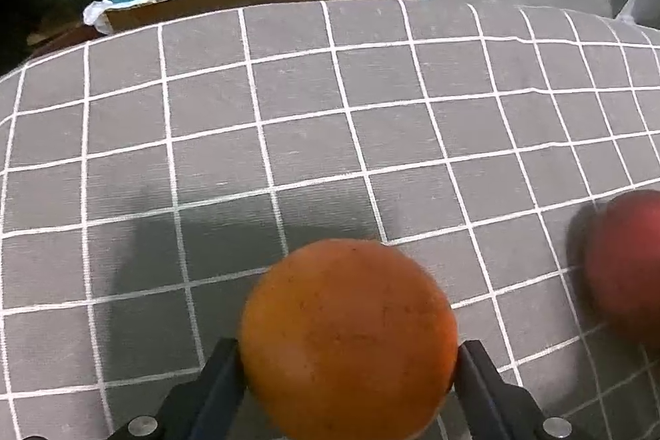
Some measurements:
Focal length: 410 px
1. For a 3.2 centimetres opening, is the large orange at (348, 332) narrow enough? Return a boolean.
false
2. How do the large orange at (348, 332) and the red fruit at (648, 256) compare, which is closer to the camera?
the large orange
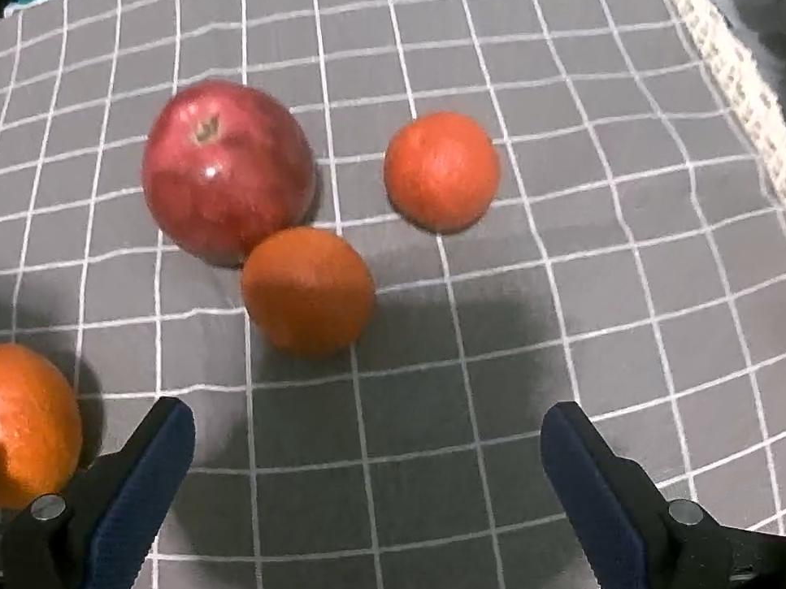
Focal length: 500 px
3. For a 2 centimetres opening, is the small orange at (307, 287) narrow enough? Return a boolean.
false
